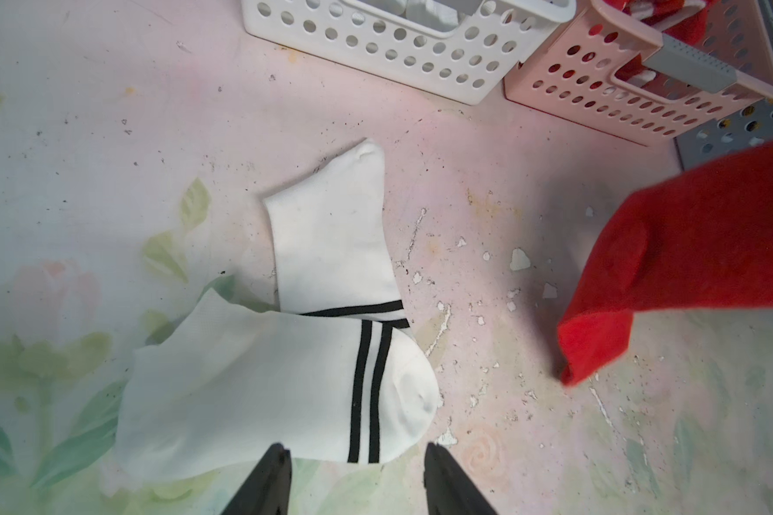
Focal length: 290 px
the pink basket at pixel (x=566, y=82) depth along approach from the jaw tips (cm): 22
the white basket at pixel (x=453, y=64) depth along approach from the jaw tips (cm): 19
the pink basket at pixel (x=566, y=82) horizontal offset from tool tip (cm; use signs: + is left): -17
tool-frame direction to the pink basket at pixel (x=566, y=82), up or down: up
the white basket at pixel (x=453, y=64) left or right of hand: right
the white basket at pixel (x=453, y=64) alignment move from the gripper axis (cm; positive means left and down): (-7, -12)
